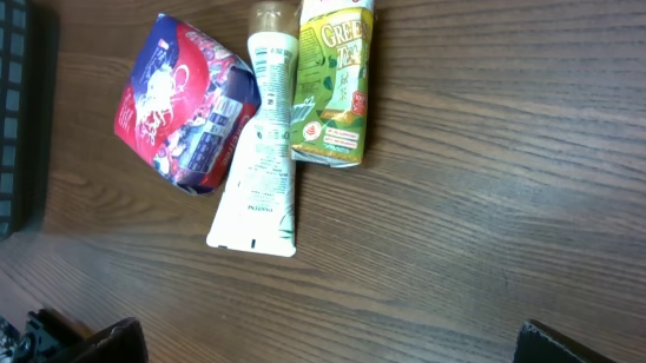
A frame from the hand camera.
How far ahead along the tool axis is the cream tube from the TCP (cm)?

About 21.9 cm

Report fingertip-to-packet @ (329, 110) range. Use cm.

About 21.0 cm

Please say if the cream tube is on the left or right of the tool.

Left

